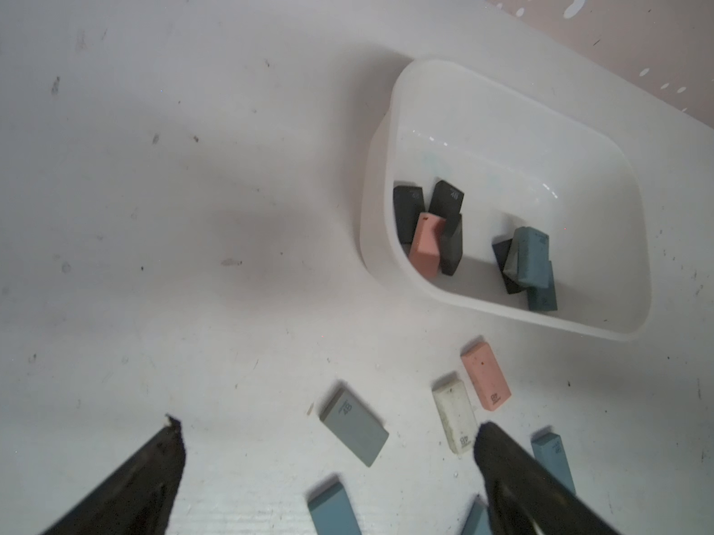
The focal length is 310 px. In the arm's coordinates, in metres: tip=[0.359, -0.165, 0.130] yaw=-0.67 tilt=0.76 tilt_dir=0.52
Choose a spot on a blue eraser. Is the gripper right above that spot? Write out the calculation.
Blue eraser: pixel (332, 511)
Where the gripper would land: (267, 386)
Gap right in the image ≈ 0.042 m
Gap up in the image ≈ -0.070 m
Image right, in the arm's axes = (cos(yaw), sin(yaw)) = (cos(-0.67), sin(-0.67)) = (0.784, -0.621)
Image up, in the arm's axes = (-sin(yaw), cos(yaw)) = (0.621, 0.784)
Move = gap right × image right + gap up × image up = 0.042 × (0.784, -0.621) + (-0.070) × (0.621, 0.784) = (-0.011, -0.081) m
Goal = tip + move = (0.359, -0.165) + (-0.011, -0.081) = (0.348, -0.246) m
Distance to move = √((-0.011)² + (-0.081)²) = 0.082 m
Lined up (within 0.02 m)? 0.082 ≥ 0.02, so no
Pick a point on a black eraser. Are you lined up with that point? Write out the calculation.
Black eraser: pixel (410, 208)
Where the gripper would land: (267, 386)
Gap right in the image ≈ 0.107 m
Gap up in the image ≈ 0.126 m
Image right, in the arm's axes = (cos(yaw), sin(yaw)) = (cos(-0.67), sin(-0.67)) = (0.784, -0.621)
Image up, in the arm's axes = (-sin(yaw), cos(yaw)) = (0.621, 0.784)
Move = gap right × image right + gap up × image up = 0.107 × (0.784, -0.621) + 0.126 × (0.621, 0.784) = (0.162, 0.032) m
Goal = tip + move = (0.359, -0.165) + (0.162, 0.032) = (0.521, -0.133) m
Distance to move = √(0.162² + 0.032²) = 0.165 m
Lined up (within 0.02 m)? 0.165 ≥ 0.02, so no
